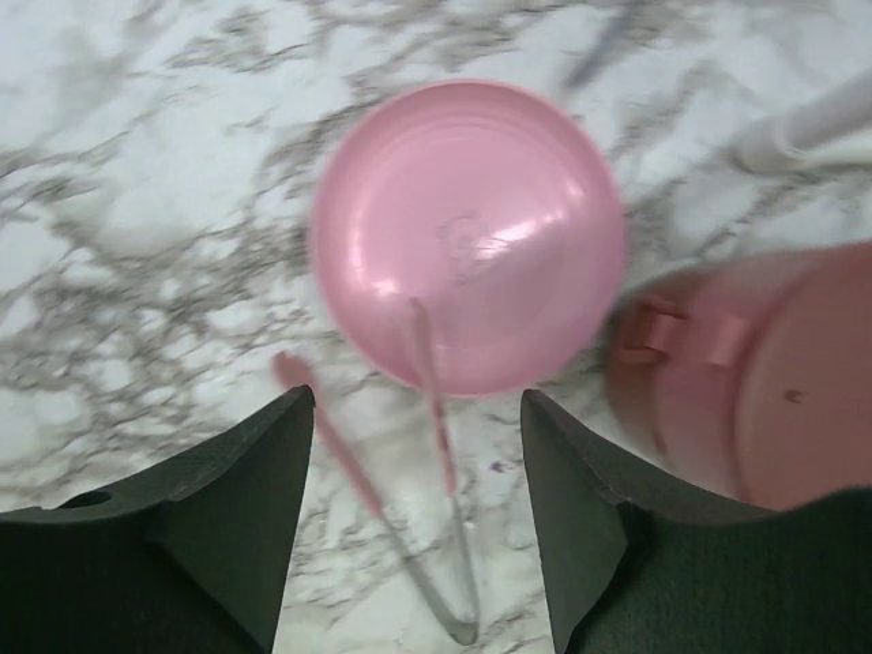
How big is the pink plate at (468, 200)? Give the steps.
Real size ~ 19.8 cm
Edge pixels: (441, 83), (492, 391)
Size in the image = sqrt((492 - 441)**2 + (391 - 83)**2) = 312 px
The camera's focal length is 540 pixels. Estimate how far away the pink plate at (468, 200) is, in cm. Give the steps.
Distance = focal length * real size / size in the image = 540 * 19.8 / 312 = 34.3 cm
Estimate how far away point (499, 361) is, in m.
0.36
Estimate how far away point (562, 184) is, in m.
0.36
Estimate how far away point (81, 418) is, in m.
0.36
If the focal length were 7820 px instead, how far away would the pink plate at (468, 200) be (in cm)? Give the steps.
Distance = focal length * real size / size in the image = 7820 * 19.8 / 312 = 496.3 cm
